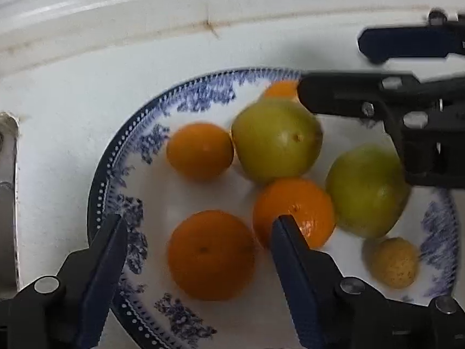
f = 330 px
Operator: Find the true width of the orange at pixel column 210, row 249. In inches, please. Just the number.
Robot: 1.5
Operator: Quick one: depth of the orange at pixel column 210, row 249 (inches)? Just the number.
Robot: 5.2
